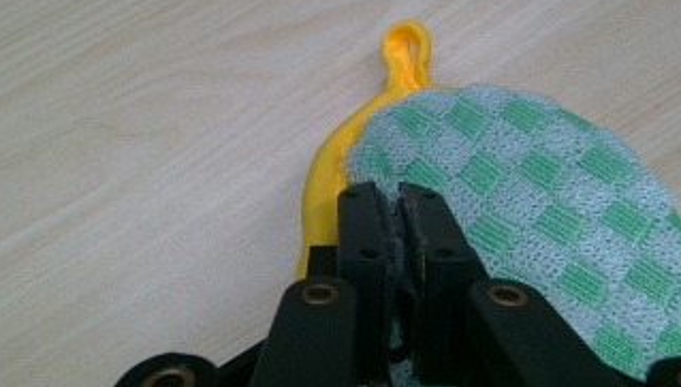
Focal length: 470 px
From the lens, the pot holder near <560, 208> is about 11.7 cm away.
Between the pot holder near <560, 208> and the surface at <366, 5>, the distance is 11.2 cm.
The vector from the surface at <376, 182> to the surface at <92, 71> has a length of 13.5 cm.
The surface at <376, 182> appears at a camera distance of 12.2 cm.
When the surface at <408, 355> and the surface at <366, 5> are compared by camera distance, the farther is the surface at <366, 5>.
Between the surface at <423, 180> and the surface at <263, 268>, the one that lies farther from the camera is the surface at <263, 268>.
Of the surface at <620, 217> and the surface at <92, 71>, nearest the camera position is the surface at <620, 217>.
